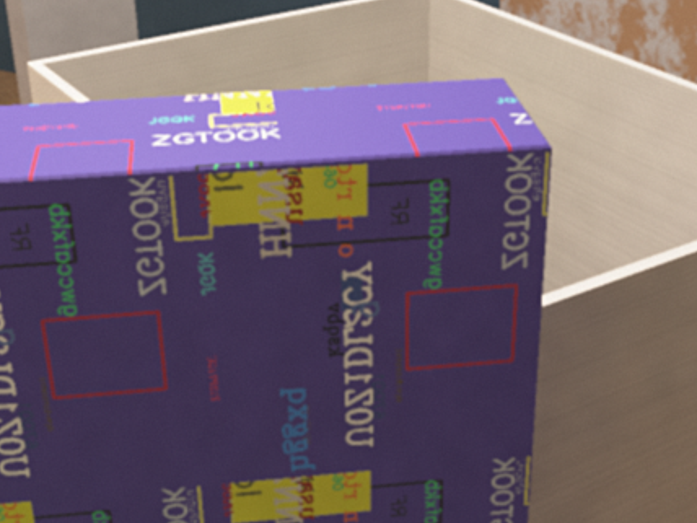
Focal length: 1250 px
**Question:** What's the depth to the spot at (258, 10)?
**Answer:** Maybe 281.3cm.

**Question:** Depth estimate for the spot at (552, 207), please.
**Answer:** It's about 83.1cm away.

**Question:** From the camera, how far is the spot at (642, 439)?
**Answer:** Depth: 55.4cm.

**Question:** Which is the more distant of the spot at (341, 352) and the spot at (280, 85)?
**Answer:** The spot at (280, 85) is further away.

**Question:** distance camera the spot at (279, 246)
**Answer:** It's 33.7cm away.

